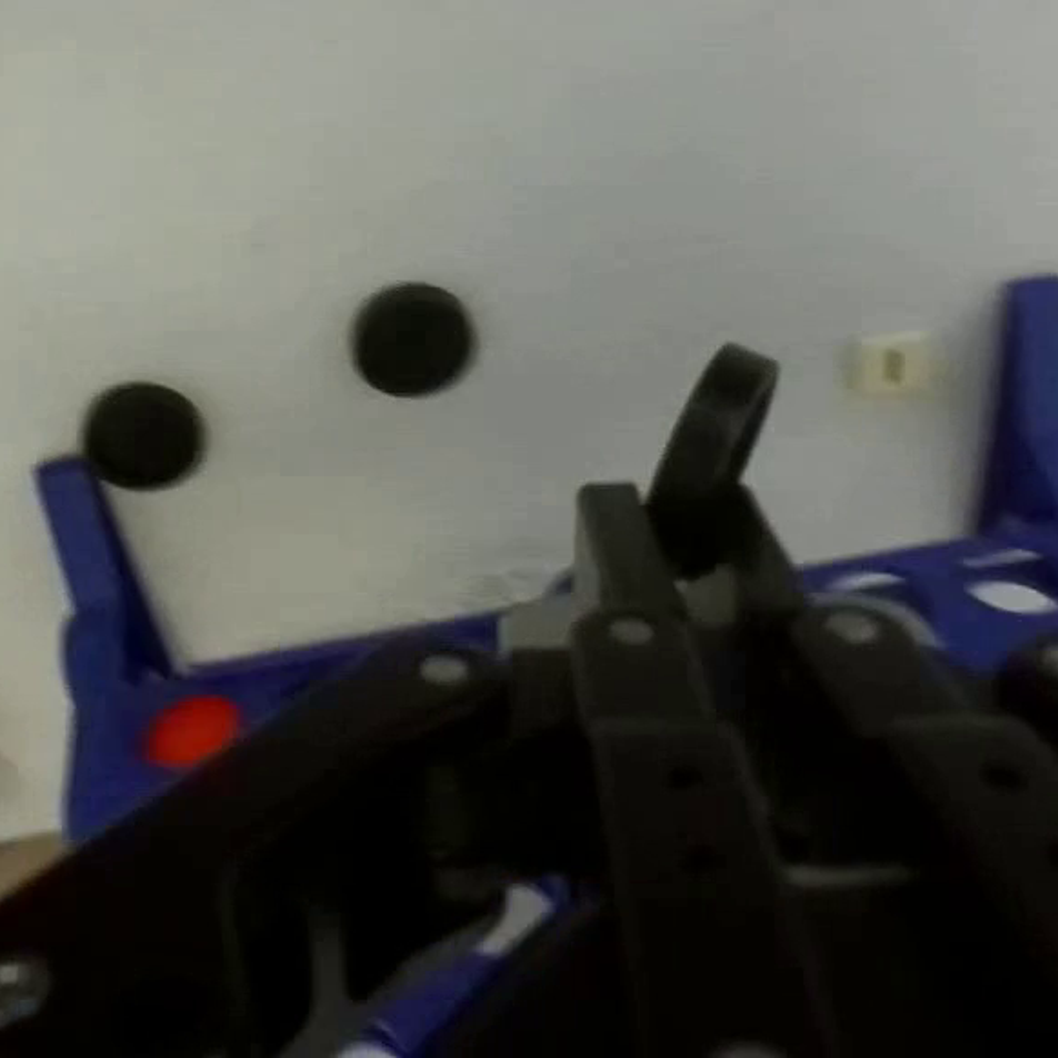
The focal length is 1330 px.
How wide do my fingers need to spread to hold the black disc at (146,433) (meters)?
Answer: That'd be about 0.031 meters.
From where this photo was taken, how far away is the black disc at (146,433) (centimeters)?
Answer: 34.6 centimeters or so.
